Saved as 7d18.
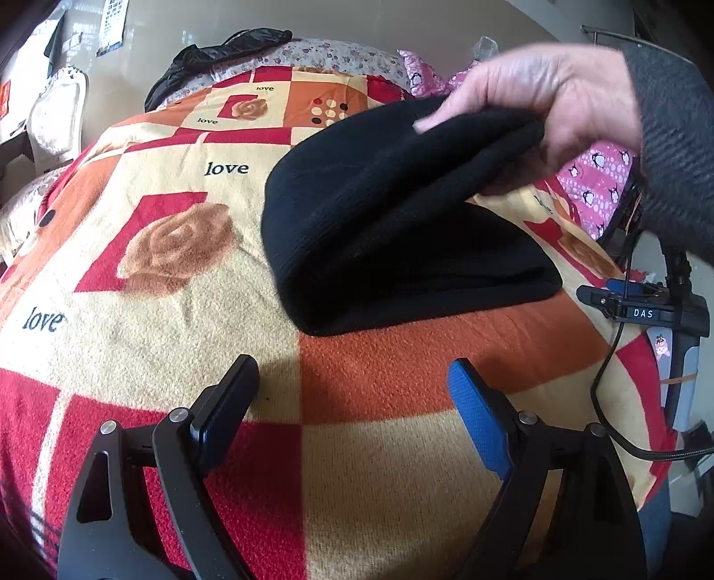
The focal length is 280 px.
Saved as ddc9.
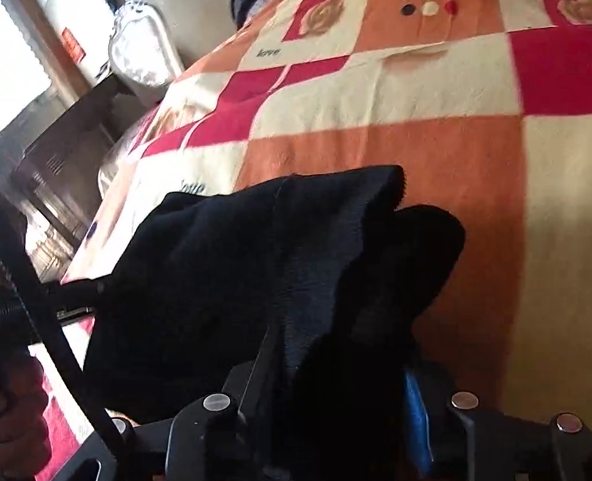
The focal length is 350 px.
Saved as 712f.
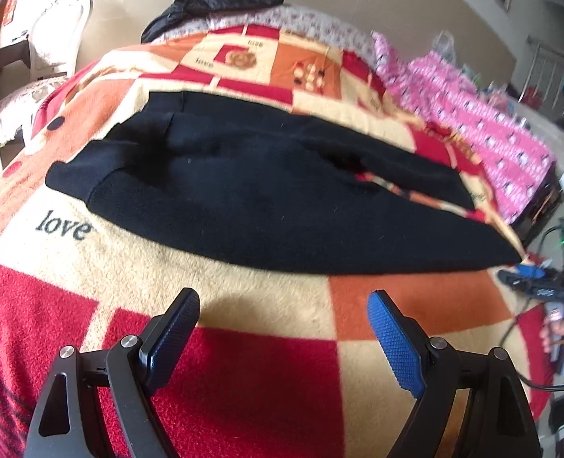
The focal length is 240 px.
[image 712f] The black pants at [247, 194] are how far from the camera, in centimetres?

Approx. 18.4 cm

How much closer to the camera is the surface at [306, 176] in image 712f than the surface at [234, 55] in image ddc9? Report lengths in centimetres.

49.4 cm

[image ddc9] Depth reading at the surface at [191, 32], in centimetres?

Approx. 147.6 cm

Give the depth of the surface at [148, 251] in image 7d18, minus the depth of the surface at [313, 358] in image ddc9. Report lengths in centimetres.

7.2 cm

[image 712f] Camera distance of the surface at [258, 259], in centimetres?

Approx. 15.1 cm

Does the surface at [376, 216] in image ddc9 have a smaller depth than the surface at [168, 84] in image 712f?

Yes

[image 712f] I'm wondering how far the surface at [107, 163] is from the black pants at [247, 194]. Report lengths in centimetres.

Approx. 10.9 cm

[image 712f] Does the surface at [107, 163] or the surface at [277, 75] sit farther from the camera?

The surface at [277, 75]

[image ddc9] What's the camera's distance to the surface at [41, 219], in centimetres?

Approx. 207.8 cm

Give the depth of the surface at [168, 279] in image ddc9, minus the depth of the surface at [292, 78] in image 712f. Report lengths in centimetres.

-47.5 cm

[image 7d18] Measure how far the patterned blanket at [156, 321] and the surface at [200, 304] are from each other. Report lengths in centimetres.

Approx. 2.9 cm

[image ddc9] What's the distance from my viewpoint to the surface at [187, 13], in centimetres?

Approx. 140.8 cm

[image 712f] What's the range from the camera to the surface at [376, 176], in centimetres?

Approx. 30.3 cm

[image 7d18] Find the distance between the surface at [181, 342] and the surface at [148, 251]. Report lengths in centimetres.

Approx. 10.8 cm

